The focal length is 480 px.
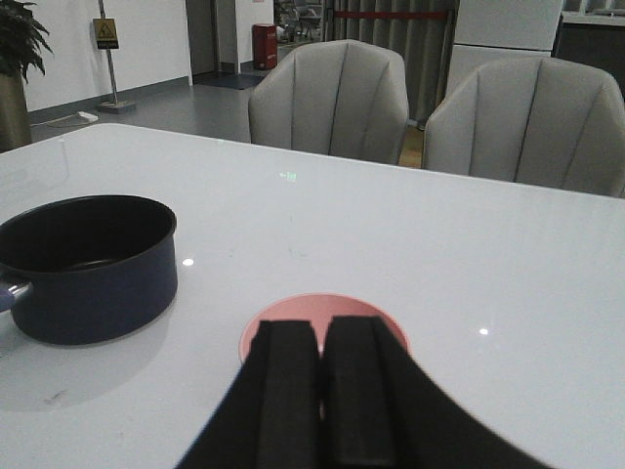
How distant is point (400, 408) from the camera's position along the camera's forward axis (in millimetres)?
78

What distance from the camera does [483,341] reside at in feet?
1.54

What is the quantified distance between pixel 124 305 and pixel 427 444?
0.43m

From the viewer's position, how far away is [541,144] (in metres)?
1.16

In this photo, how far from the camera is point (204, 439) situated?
0.07 m

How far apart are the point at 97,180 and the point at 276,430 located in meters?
0.84

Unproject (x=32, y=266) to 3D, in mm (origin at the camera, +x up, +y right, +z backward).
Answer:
(-43, -293, -499)

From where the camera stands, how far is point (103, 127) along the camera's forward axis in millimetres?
1095

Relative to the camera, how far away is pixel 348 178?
2.796 feet

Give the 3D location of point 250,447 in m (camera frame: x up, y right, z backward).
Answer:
(-0.033, -0.010, -0.071)

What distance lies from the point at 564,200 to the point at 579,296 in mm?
287

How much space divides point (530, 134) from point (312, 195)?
684 millimetres

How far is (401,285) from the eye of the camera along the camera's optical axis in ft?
1.82

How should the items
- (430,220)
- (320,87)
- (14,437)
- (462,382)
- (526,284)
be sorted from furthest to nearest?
(320,87) → (430,220) → (526,284) → (462,382) → (14,437)

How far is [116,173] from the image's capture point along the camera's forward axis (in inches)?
33.55

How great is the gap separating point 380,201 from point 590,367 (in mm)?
393

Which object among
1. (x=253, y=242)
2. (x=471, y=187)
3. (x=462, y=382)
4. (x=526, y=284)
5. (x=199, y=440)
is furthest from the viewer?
(x=471, y=187)

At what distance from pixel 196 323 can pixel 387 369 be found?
1.382 feet

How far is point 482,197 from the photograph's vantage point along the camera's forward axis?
2.571ft

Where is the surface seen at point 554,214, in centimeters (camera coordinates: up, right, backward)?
(1.5, 36.1, -73.2)

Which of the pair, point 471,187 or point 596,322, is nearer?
point 596,322

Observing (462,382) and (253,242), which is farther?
(253,242)
